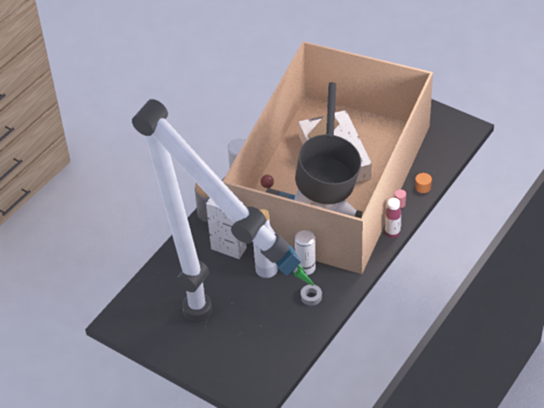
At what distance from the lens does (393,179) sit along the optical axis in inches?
147.79

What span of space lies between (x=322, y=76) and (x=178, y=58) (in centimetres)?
170.8

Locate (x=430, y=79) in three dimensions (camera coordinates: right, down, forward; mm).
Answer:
(453, -356, 3870)

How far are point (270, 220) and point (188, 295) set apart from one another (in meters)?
0.314

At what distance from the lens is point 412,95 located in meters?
3.968

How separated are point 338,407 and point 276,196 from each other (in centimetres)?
116.0

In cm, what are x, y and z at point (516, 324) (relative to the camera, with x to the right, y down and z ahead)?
(75.5, 37.2, 418.7)

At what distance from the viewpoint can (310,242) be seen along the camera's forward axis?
3590 mm

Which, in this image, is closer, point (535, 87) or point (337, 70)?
point (337, 70)

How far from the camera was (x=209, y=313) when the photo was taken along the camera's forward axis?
359.5cm

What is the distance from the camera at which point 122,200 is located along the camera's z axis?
5.142 meters

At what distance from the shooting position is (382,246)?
12.275ft

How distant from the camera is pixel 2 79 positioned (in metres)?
4.704

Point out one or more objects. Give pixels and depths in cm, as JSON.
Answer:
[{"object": "pot", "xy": [327, 162], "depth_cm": 373.8}, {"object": "can", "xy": [306, 250], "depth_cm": 360.2}]

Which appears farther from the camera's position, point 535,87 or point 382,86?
point 535,87

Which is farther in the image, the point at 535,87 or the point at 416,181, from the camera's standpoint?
the point at 535,87

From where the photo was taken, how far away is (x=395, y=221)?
12.170 ft

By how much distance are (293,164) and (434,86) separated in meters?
1.682
